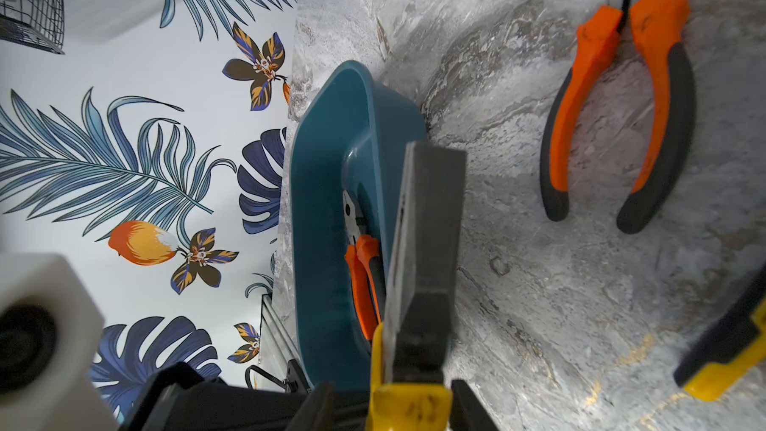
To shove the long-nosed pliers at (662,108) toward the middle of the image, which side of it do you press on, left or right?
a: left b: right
b
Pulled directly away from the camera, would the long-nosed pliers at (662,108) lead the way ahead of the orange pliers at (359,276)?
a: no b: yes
a
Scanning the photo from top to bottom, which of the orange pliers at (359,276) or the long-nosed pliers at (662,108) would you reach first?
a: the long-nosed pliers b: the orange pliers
a
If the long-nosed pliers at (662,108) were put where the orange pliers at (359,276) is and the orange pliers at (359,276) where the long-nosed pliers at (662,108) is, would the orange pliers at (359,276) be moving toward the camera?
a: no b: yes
b
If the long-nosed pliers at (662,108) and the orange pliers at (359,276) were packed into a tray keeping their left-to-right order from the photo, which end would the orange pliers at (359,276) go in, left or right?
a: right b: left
b
